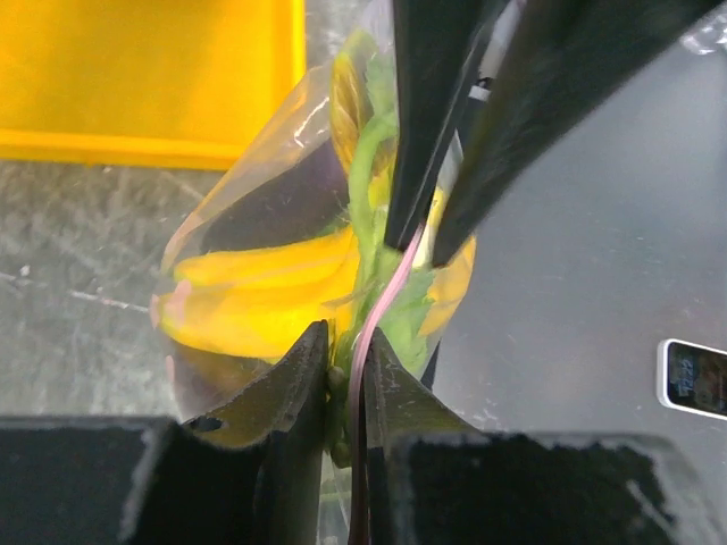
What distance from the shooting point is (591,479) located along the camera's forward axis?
0.032 meters

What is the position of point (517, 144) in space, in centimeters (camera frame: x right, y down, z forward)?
(2.8, -2.3, 9.0)

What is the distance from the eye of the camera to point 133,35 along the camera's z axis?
48.2cm

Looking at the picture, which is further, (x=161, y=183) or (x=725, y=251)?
(x=725, y=251)

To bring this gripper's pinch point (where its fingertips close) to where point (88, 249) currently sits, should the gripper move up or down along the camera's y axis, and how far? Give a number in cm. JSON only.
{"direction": "up", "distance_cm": 3.9}

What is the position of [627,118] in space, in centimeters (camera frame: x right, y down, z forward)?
(33.5, -19.5, 61.5)

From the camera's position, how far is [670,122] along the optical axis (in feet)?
2.081

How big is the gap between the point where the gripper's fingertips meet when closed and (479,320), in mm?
373

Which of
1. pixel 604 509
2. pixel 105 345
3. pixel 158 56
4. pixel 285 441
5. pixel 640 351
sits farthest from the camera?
pixel 640 351

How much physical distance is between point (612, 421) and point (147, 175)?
1.737ft

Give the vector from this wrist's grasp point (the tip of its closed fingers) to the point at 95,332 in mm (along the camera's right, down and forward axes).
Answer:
(-222, 32, 266)

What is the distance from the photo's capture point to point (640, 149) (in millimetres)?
609

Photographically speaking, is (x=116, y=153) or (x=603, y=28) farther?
(x=116, y=153)

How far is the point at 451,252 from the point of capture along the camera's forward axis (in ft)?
0.392

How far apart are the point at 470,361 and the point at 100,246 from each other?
1.182ft

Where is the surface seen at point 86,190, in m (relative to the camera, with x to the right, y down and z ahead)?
(-0.248, -0.074, 0.440)

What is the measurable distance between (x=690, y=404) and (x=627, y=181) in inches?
10.53

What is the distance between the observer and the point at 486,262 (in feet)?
1.697

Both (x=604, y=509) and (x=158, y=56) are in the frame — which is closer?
(x=604, y=509)

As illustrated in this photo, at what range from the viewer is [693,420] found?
0.538 metres

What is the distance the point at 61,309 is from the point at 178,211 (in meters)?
0.128

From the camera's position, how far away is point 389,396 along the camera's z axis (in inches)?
3.51

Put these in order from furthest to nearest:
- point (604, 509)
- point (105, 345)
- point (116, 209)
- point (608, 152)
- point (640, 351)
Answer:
point (608, 152), point (640, 351), point (116, 209), point (105, 345), point (604, 509)

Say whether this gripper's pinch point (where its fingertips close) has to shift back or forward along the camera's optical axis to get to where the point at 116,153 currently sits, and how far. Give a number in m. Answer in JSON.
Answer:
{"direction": "forward", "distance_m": 0.269}

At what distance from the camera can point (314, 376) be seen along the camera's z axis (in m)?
0.103

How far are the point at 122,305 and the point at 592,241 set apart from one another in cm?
49.4
